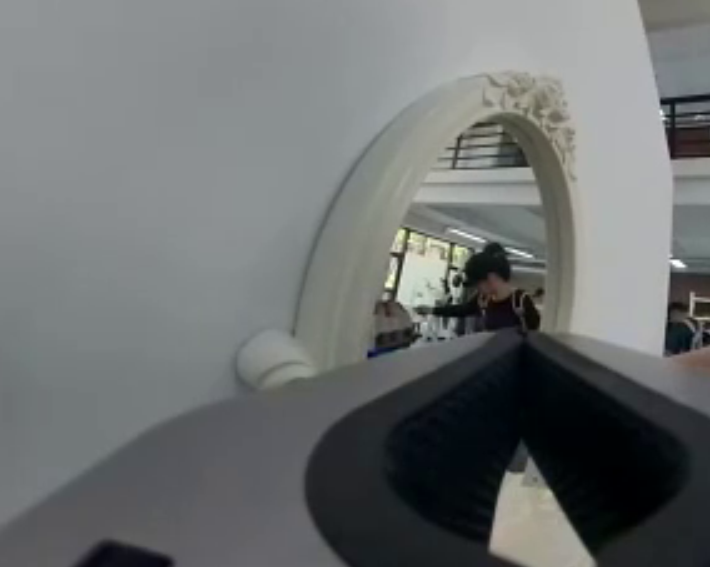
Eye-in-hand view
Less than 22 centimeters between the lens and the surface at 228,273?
No.
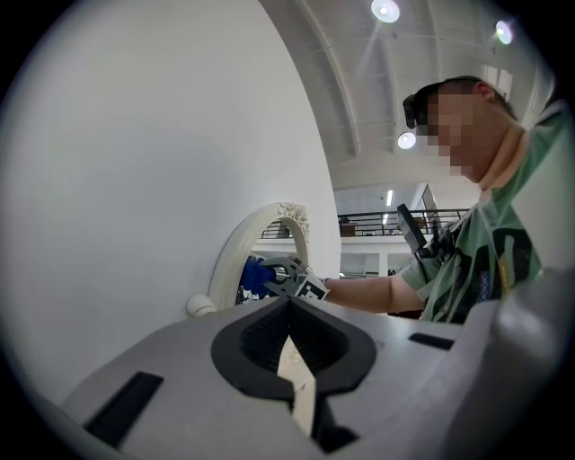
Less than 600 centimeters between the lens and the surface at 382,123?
Yes.
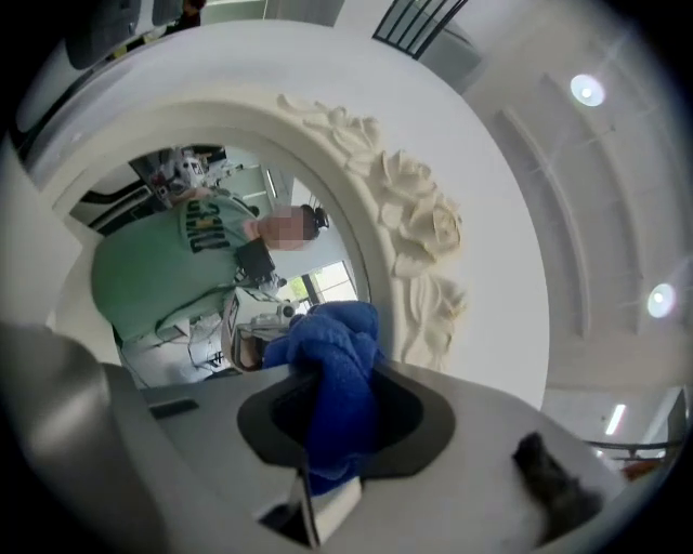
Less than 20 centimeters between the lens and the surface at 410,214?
Yes.
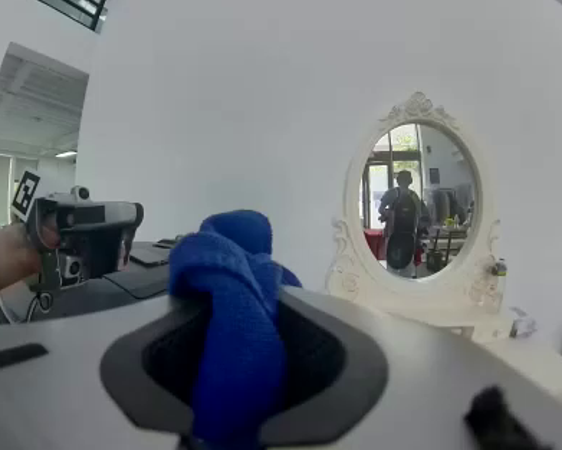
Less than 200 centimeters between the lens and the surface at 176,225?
Yes.
